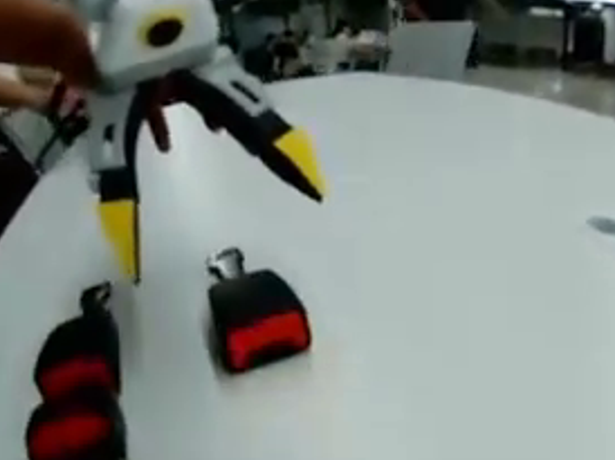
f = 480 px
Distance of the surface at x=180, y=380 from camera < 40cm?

Yep.

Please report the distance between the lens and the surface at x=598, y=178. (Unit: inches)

19.8in, roughly.

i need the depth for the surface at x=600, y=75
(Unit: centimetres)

Somewhere near 468.1cm.

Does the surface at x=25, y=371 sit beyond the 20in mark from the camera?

Nope.

